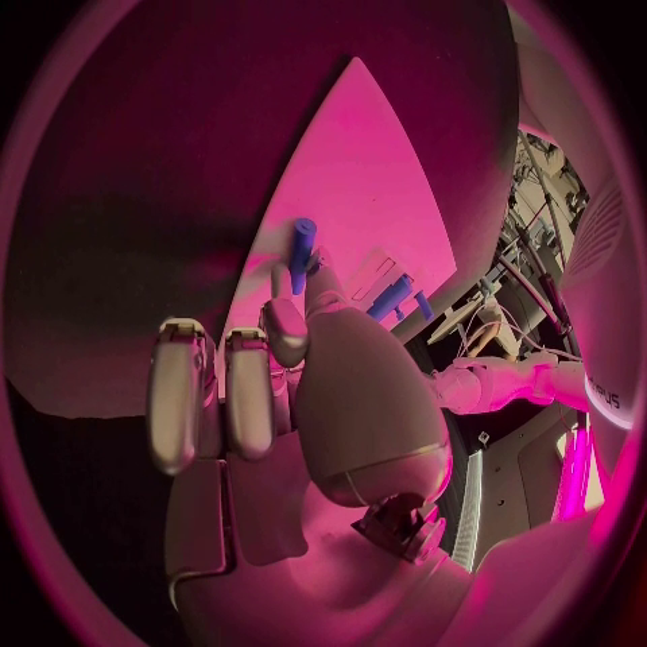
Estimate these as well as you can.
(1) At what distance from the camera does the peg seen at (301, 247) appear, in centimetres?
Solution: 11.2 centimetres
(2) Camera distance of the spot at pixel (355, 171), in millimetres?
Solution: 96 millimetres
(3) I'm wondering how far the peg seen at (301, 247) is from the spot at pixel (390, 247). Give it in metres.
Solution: 0.101 metres
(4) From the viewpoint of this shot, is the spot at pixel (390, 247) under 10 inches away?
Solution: yes
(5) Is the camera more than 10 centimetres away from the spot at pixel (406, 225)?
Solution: yes
